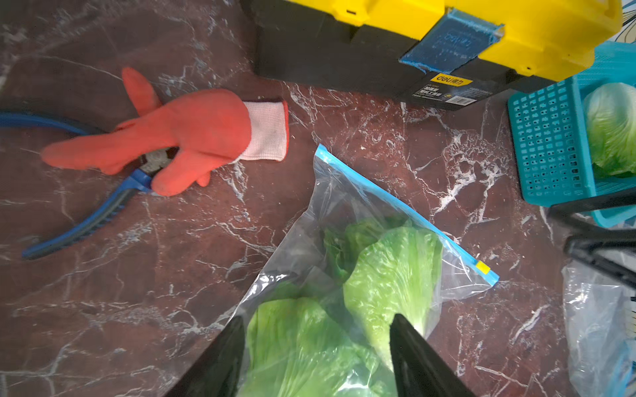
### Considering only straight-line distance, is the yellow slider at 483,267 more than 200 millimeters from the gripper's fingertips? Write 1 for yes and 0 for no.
1

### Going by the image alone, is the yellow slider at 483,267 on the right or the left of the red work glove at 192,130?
right

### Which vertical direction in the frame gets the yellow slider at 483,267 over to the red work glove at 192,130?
up

